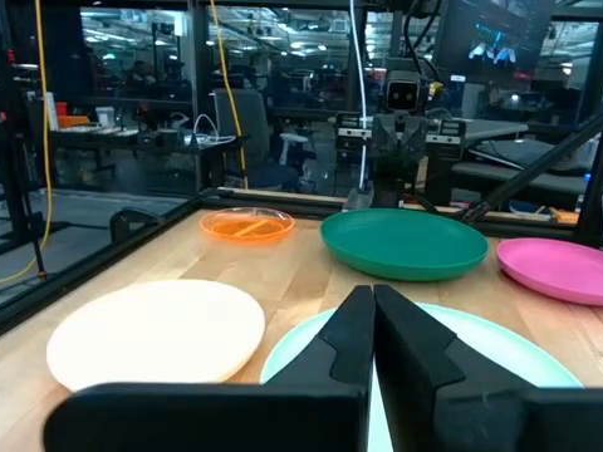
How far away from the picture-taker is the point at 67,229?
310.2 cm

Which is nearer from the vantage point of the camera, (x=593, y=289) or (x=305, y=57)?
(x=593, y=289)

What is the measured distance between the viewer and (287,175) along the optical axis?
2.89 meters

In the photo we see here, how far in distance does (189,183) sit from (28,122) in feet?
5.64

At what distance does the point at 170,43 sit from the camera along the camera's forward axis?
3.22 metres

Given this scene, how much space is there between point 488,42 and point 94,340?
110.1cm

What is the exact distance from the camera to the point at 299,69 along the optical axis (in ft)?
10.43

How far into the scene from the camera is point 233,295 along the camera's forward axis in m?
0.47

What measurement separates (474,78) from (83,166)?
3890mm

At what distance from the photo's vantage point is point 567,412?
3.3 cm

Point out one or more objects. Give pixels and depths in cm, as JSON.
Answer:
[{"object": "cream plate", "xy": [155, 332], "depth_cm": 41.9}]

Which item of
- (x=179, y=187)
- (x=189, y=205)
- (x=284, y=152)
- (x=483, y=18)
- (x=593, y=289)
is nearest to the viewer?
(x=593, y=289)

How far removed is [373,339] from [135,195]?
4.22m

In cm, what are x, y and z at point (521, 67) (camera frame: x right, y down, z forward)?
(67.2, -48.5, 119.0)

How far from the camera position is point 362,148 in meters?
0.61

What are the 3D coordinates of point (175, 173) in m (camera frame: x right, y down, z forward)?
(-1.167, -0.484, 3.880)

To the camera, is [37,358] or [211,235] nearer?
[37,358]

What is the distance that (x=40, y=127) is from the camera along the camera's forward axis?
2.23 metres
